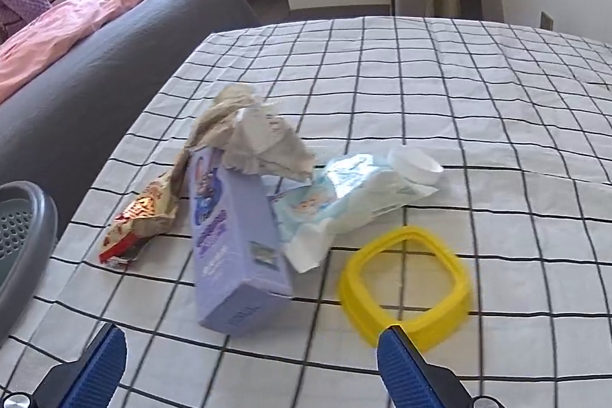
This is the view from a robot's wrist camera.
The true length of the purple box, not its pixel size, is 10 cm.
